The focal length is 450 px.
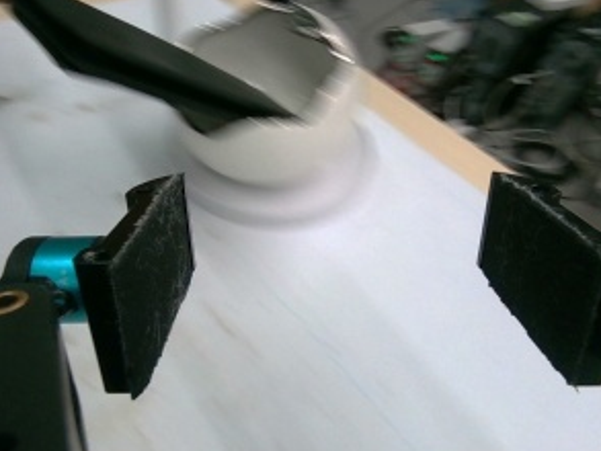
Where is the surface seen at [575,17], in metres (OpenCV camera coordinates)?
(0.914, -0.692, 1.471)

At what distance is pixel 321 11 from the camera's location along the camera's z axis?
2129 millimetres

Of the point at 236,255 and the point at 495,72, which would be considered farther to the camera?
the point at 495,72

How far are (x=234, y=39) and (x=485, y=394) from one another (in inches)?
11.97

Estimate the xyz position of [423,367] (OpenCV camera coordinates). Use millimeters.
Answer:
(74, 86, 268)

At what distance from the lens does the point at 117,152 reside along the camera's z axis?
361 millimetres

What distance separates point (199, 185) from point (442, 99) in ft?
4.640

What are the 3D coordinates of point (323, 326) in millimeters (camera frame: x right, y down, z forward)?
(14, 64, 279)

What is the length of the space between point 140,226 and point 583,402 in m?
0.290

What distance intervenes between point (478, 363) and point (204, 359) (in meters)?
0.167

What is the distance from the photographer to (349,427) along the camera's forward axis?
0.791 feet

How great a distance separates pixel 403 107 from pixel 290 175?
203 millimetres

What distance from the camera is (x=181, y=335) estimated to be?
26.6 cm

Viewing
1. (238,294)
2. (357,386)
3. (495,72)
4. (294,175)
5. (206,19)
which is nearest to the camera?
(357,386)

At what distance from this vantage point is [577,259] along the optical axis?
77 millimetres

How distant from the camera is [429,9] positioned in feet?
7.488

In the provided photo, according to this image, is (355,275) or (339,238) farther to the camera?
(339,238)

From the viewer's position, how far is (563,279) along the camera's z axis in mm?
82

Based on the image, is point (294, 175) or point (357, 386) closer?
point (357, 386)

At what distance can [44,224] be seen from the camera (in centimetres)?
30.7

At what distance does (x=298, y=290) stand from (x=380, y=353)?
66 mm

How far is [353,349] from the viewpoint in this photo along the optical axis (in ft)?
0.891

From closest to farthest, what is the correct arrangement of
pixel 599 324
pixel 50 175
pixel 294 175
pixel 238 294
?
1. pixel 599 324
2. pixel 238 294
3. pixel 294 175
4. pixel 50 175
